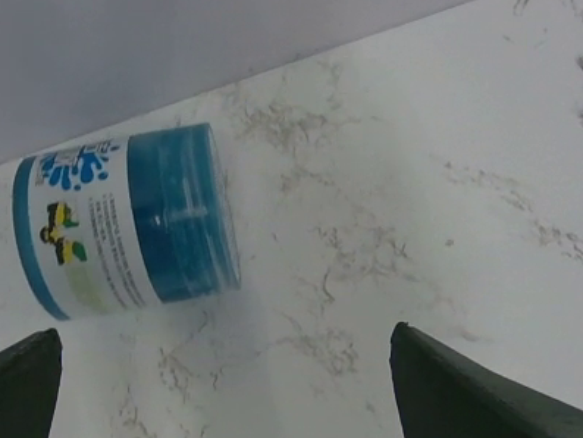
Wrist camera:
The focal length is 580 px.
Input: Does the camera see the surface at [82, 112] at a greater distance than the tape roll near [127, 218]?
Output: Yes.
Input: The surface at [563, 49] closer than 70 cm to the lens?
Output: Yes.
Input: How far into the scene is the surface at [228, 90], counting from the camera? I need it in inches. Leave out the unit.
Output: 10.7
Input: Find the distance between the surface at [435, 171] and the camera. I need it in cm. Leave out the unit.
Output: 26.0
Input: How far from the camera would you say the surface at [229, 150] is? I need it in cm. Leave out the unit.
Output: 26.3
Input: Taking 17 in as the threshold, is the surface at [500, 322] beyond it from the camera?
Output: No.
